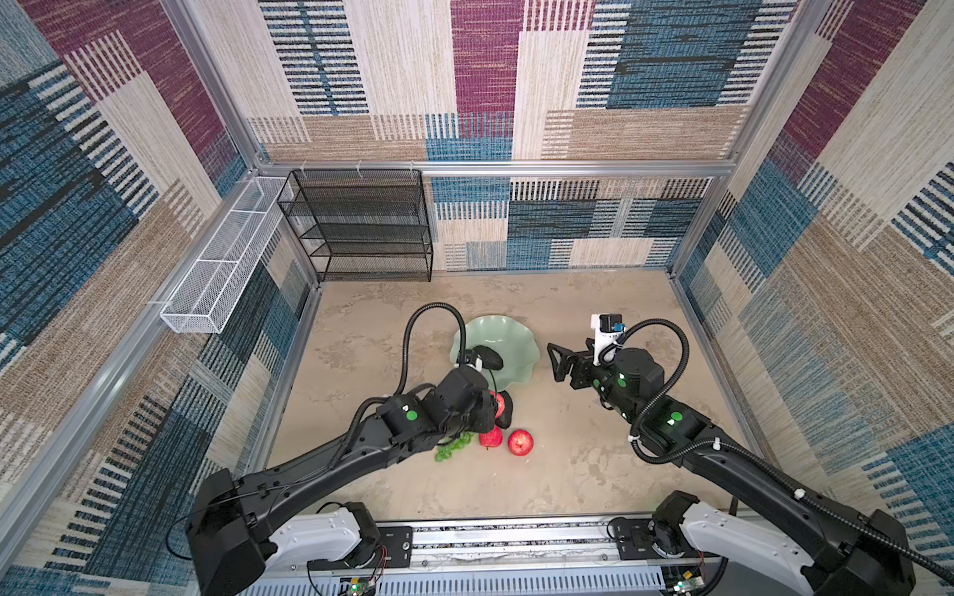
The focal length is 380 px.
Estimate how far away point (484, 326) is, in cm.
104.3
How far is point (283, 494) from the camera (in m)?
0.428
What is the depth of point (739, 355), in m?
0.983
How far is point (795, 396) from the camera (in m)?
0.805
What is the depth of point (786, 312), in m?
0.820
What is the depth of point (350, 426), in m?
0.490
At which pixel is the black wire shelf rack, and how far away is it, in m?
(355, 225), 1.130 m
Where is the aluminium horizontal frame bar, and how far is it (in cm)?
(562, 166), 96.8 cm
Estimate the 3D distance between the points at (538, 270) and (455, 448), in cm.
66.9
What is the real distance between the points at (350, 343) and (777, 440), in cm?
109.1
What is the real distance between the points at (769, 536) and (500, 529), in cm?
46.6
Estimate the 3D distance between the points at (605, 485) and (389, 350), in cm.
63.5
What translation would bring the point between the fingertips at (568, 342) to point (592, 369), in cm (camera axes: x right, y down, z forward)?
2.0, 3.9, -9.7
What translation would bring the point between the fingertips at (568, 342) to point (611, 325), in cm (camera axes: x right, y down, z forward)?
4.5, -4.1, -12.7
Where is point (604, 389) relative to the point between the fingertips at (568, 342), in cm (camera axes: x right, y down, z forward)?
3.4, 6.9, -12.7
